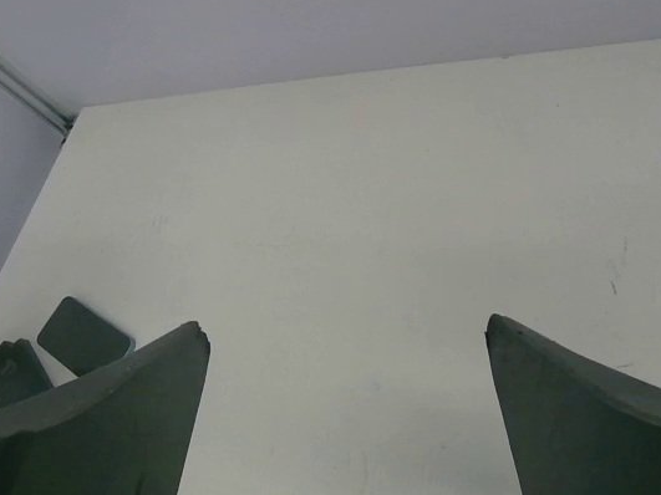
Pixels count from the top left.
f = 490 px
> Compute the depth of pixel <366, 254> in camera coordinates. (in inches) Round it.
20
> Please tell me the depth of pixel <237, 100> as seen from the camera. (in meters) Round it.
0.71
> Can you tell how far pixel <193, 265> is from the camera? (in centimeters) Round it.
60
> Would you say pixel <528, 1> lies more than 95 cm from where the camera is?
No.
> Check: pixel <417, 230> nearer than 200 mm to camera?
No.
